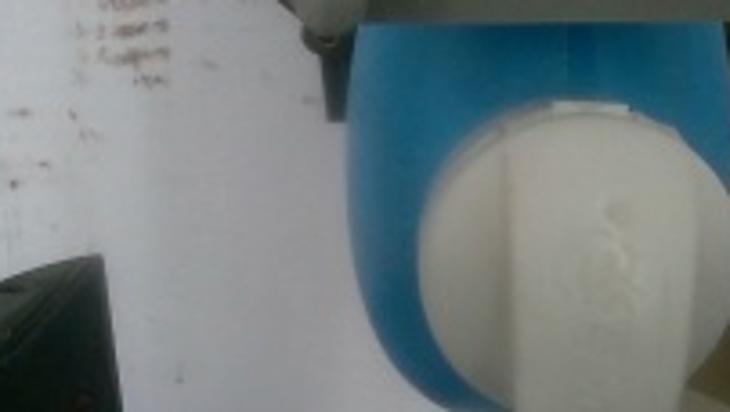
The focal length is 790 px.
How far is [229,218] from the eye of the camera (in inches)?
13.87

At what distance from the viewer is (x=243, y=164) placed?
0.35 metres

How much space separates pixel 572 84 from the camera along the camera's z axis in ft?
0.28

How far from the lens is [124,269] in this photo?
0.36m

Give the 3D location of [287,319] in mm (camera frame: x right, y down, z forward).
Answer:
(-35, 53, 361)

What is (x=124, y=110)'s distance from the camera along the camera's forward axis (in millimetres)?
344

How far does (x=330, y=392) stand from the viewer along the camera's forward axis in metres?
0.37

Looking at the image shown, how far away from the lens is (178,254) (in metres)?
0.36

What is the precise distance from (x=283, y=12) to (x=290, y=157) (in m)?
0.06

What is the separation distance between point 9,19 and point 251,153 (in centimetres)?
11.6

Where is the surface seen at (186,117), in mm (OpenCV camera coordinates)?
(-77, -38, 344)

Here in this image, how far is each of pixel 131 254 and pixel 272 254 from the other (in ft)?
0.21

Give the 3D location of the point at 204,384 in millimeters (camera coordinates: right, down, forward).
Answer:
(-75, 84, 367)

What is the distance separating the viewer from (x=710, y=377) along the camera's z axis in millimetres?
493

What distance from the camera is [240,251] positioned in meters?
0.35
